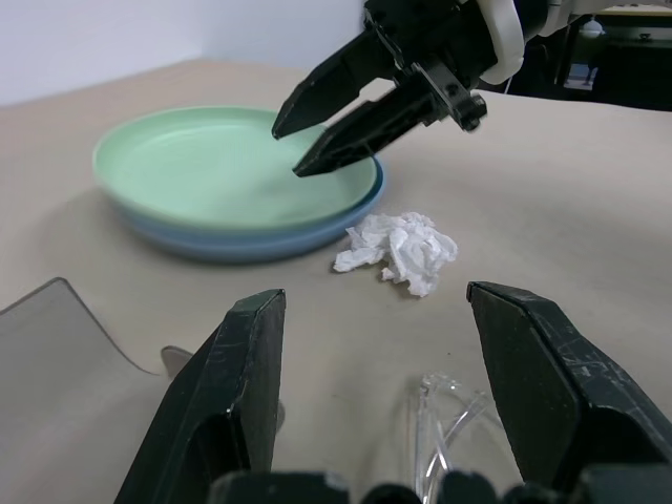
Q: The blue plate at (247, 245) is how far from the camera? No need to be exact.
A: 0.23 m
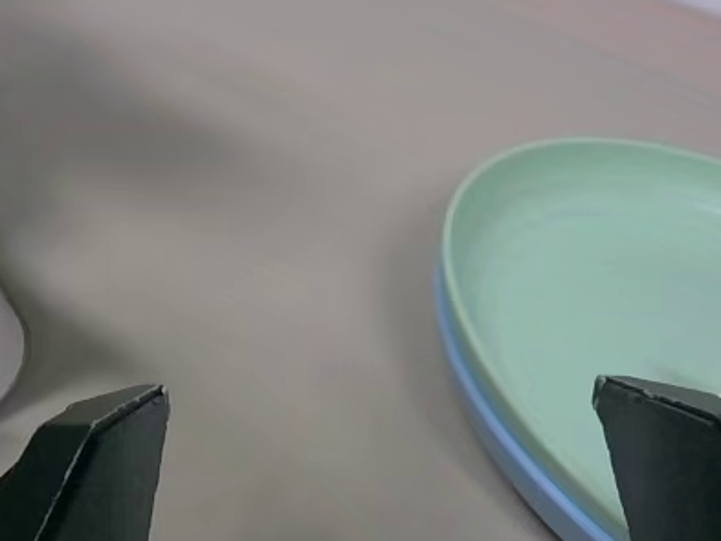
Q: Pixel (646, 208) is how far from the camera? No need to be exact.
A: 0.27 m
